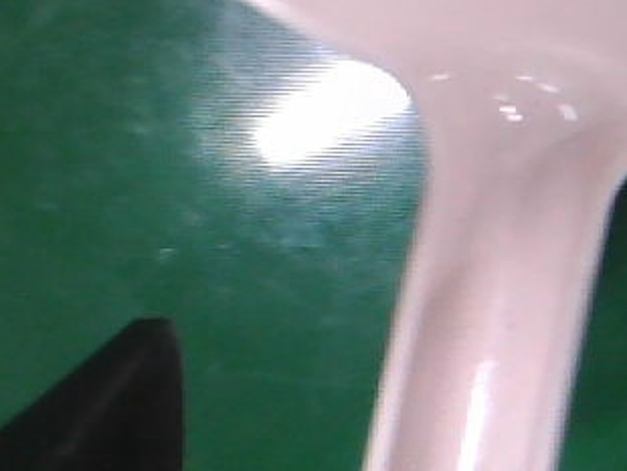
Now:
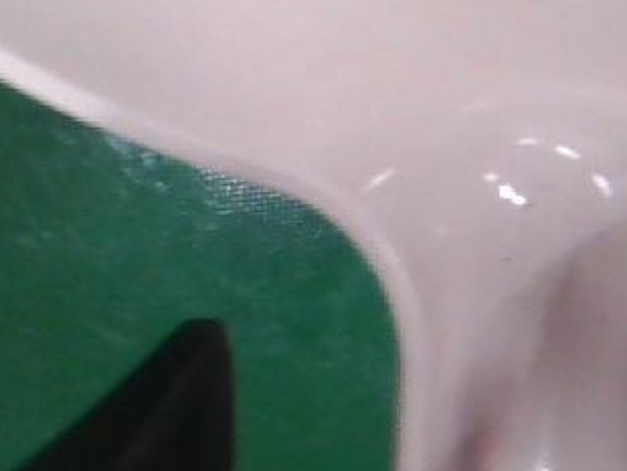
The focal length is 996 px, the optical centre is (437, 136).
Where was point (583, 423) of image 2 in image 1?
[541, 244]
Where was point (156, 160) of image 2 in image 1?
[251, 80]
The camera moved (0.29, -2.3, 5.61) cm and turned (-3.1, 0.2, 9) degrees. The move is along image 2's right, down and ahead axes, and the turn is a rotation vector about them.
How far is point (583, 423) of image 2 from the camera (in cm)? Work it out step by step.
Match in image 1: (541, 244)
Lens distortion: small
With the camera's turn undone = (541, 244) rotated by (3.1, -0.2, -9) degrees = (548, 173)
Parallax in y = 173 − 423 = -250 px
Pixels from centre = 173 − 136 = 37 px
Depth = (focal length × move down − pixels from centre × move ahead) / parallax = (996 × (-2.3) − 37 × 5.61) / (-250) = (-2290.8 − 207.57) / (-250) = -2498.37 / (-250) = 10.0 cm
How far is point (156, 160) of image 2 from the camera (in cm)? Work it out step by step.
Match in image 1: (251, 80)
Lens distortion: small
With the camera's turn undone = (251, 80) rotated by (3.1, -0.2, -9) degrees = (236, 56)
Parallax in y = 56 − 160 = -104 px
Pixels from centre = 56 − 136 = -80 px
Depth = (focal length × move down − pixels from centre × move ahead) / parallax = (996 × (-2.3) − (-80) × 5.61) / (-104) = (-2290.8 − (-448.8)) / (-104) = -1842 / (-104) = 17.7 cm
